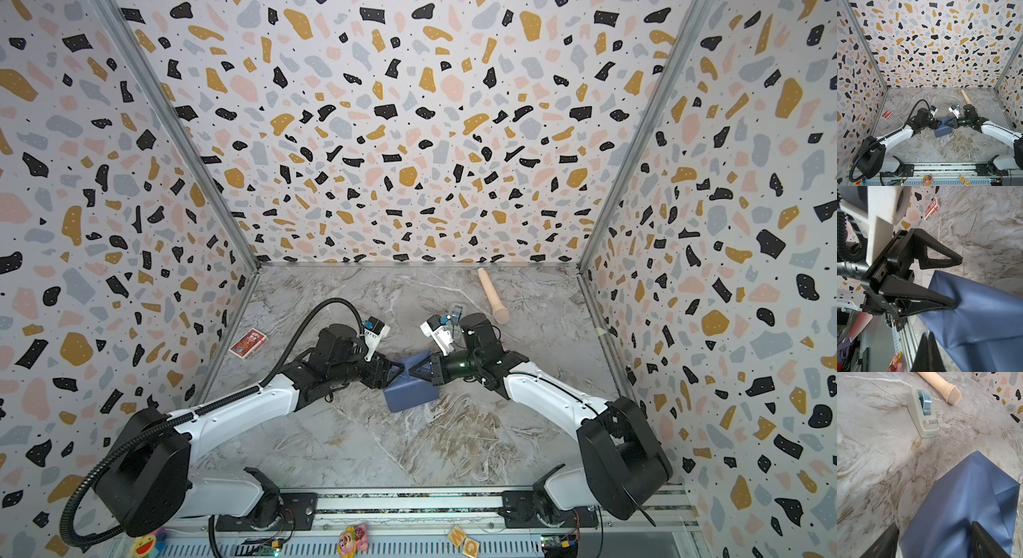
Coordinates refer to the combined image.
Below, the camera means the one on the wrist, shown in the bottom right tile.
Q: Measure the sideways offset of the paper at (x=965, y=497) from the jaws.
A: right 3.1 cm
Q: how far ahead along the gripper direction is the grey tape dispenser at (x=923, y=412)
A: 23.3 cm
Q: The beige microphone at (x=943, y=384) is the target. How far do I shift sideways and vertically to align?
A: right 3.1 cm; up 16.8 cm
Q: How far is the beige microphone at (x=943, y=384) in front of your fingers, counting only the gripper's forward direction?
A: 35.5 cm
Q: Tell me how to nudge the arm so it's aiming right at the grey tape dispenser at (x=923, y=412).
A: left 2.6 cm; up 9.1 cm
